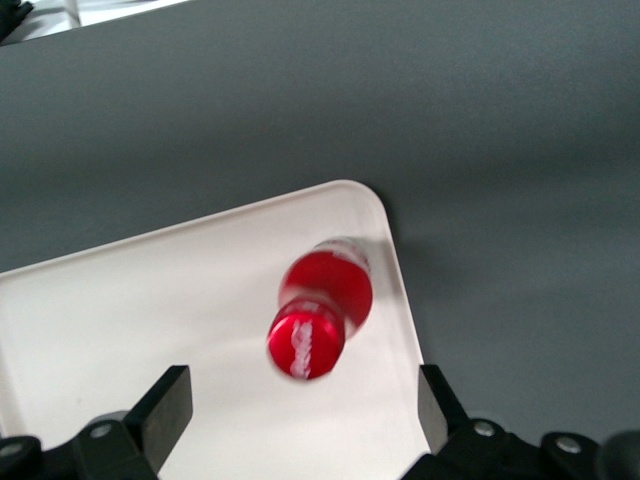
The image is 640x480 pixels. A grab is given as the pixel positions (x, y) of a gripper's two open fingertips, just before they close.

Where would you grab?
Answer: [[259, 297], [369, 341]]

